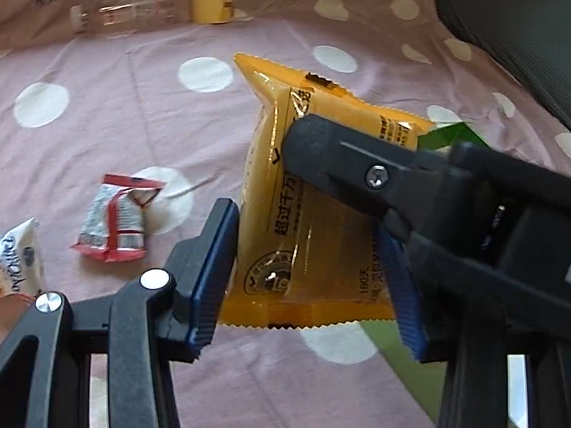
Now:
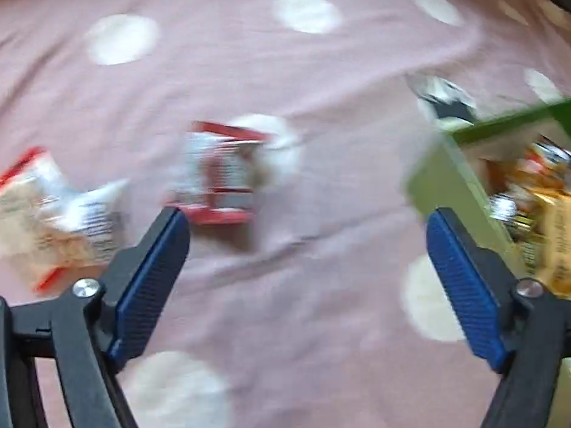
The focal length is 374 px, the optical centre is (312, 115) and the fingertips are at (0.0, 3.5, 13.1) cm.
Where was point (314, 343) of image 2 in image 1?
[210, 368]
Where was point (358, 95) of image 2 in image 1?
[249, 144]
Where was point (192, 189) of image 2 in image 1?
[98, 233]
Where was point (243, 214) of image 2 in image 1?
[136, 253]
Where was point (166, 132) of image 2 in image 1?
[76, 185]
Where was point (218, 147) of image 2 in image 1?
[120, 195]
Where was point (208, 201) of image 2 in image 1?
[111, 242]
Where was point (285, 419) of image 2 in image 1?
out of view
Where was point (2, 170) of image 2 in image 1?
out of view
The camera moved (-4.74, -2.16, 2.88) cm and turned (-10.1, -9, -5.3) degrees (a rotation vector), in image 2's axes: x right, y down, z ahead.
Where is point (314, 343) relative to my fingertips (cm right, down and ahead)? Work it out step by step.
In image 1: (210, 368)
Lens distortion: too large to triangulate
Depth ≈ 20.7 cm
Right of the camera ≈ 0.1 cm
Down from the camera ≈ 14.6 cm
From the fingertips = (right, down, depth) − fingertips = (0.1, 14.6, 20.7) − (0.0, 3.5, 13.1) = (0.1, 11.1, 7.6) cm
Between the fingers? no
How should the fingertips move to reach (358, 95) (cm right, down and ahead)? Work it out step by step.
In image 1: (249, 144)
Lens distortion: small
Corrected for the turn = (249, 144) rotated by (10.1, 9, 5.3) degrees = (309, 75)
Shift in x = 309 − 358 = -49 px
Pixels from centre = 309 − 312 = -3 px
Depth = (focal length × move right − pixels from centre × move ahead) ÷ shift = (374 × (-4.74) − (-3) × 2.88) ÷ (-49) = (-1772.76 − (-8.64)) ÷ (-49) = -1764.12 ÷ (-49) = 36.0 cm
Right of the camera = (x − centre x) × depth ÷ focal length = (358 − 312) × 36.0 ÷ 374 = 4.4 cm
Down from the camera = (y − centre y) × depth ÷ focal length = (95 − 115) × 36.0 ÷ 374 = -1.9 cm
From the fingertips = (right, down, depth) − fingertips = (4.4, -1.9, 36.0) − (0.0, 3.5, 13.1) = (4.4, -5.4, 22.9) cm
Between the fingers? no
